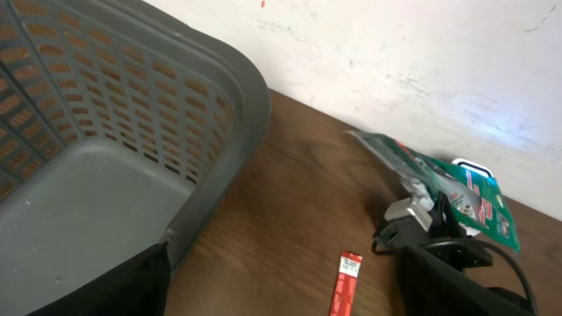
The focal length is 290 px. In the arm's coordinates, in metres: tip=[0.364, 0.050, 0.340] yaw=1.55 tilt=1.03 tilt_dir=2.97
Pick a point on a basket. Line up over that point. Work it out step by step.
Basket: at (135, 104)
Spot straight below the gripper: (218, 313)
Offset right in the picture ≈ -0.132 m
Offset up in the picture ≈ 0.206 m
Picture right, in the arm's axes = (cos(yaw), sin(yaw)) = (cos(1.55), sin(1.55)) = (0.021, 1.000)
Picture up, in the arm's axes = (-sin(yaw), cos(yaw)) = (-1.000, 0.021)
Move = offset right · picture right + offset up · picture up = -0.132 · (0.021, 1.000) + 0.206 · (-1.000, 0.021) = (-0.209, -0.128) m
New position = tip + move = (0.364, 0.050) + (-0.209, -0.128) = (0.155, -0.078) m
Length of the move = √((-0.209)² + (-0.128)²) = 0.245 m
Lined up before moving (within 0.02 m)? 0.245 ≥ 0.02, so no
